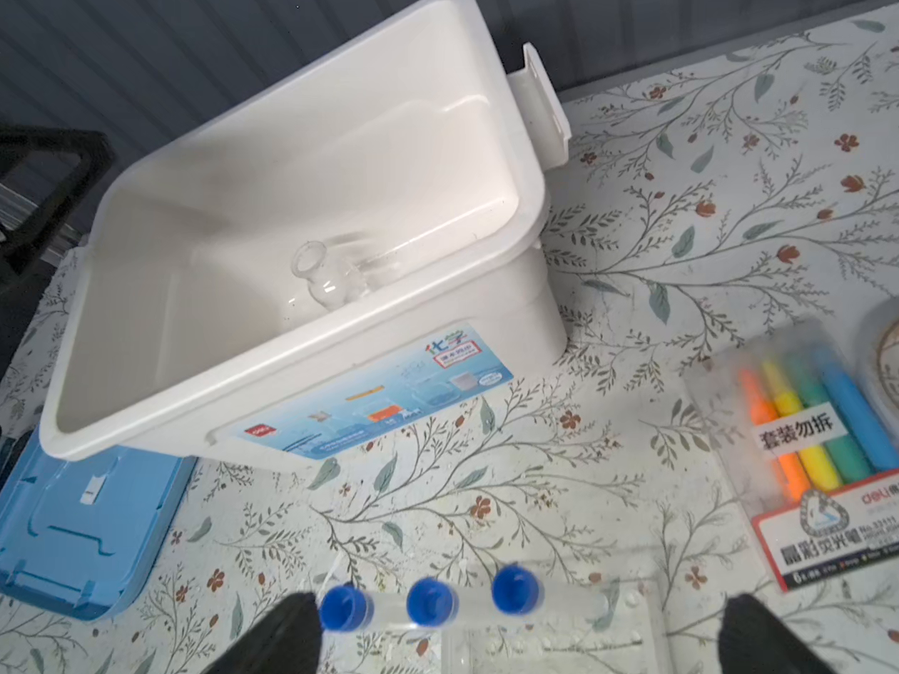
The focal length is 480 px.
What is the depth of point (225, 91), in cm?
55.4
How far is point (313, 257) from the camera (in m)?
0.404
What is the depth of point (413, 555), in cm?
36.0
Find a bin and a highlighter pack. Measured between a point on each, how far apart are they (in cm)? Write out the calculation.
Bin: pixel (391, 155), depth ≈ 41.3 cm
Highlighter pack: pixel (838, 506), depth ≈ 27.2 cm
Difference across the image ≈ 37.8 cm
Depth difference = 41.3 − 27.2 = 14.1 cm
Straight-line distance = √(difference across the image² + depth difference²) = √(37.8² + 14.1²) = 40.3 cm
